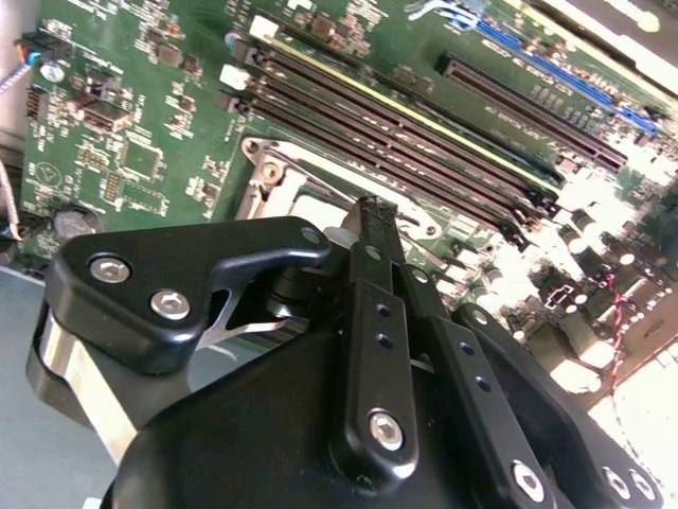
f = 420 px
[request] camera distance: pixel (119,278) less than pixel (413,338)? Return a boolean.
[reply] true
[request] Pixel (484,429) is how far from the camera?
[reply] 0.072 m
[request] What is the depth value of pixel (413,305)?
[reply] 0.109 m
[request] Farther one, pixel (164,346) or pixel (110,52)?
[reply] pixel (110,52)
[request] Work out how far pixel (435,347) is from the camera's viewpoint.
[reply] 0.093 m
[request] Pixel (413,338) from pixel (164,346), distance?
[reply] 0.059 m
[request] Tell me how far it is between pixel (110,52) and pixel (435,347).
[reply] 0.173 m
